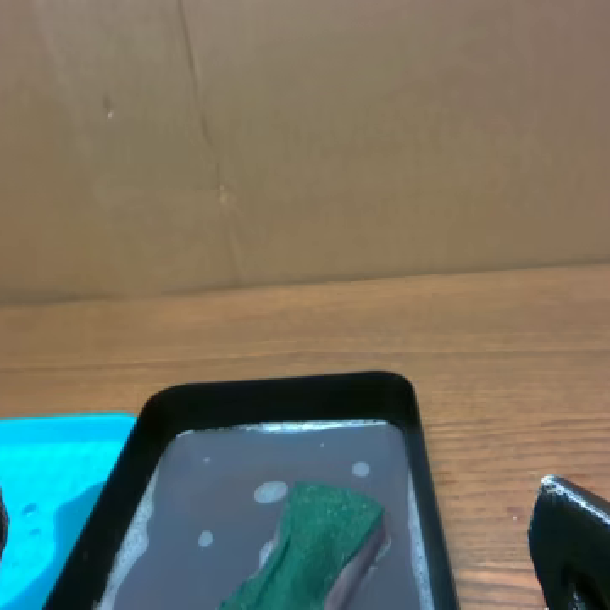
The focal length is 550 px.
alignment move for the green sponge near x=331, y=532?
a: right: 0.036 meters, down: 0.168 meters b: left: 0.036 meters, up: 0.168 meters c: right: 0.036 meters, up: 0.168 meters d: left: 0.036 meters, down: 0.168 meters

a

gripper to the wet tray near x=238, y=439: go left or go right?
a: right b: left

b

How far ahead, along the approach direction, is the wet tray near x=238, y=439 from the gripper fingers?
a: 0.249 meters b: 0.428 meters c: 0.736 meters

a

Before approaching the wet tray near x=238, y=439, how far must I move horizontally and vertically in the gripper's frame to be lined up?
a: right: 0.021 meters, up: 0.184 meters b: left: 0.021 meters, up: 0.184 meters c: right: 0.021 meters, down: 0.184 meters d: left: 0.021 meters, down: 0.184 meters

d

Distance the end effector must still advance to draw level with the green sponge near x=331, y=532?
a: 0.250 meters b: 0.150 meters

b

